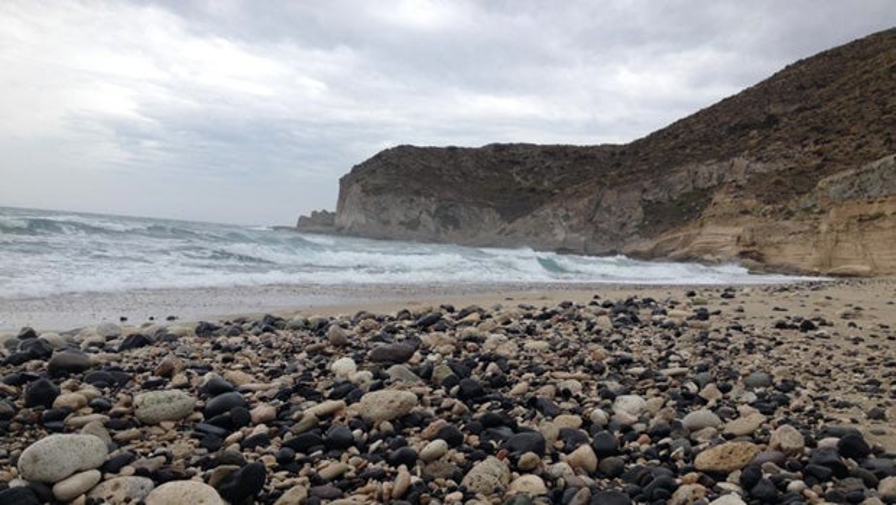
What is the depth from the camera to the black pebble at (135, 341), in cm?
534.8
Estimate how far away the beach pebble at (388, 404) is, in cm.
342.2
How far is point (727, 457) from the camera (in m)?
2.90
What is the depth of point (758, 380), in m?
4.21
